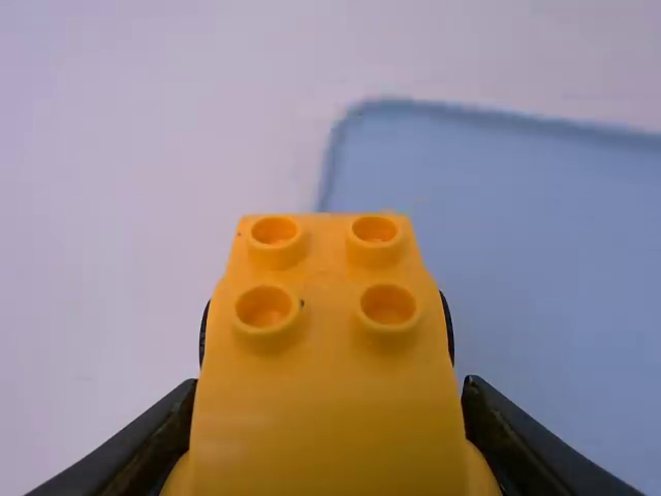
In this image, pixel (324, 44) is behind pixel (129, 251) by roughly 6.2 cm.
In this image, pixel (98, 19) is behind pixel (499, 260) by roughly 7.3 cm.
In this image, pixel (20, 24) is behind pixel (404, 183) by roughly 5.2 cm.
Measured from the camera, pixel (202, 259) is 20.9 cm away.
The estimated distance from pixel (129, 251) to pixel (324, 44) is 18.3 cm.
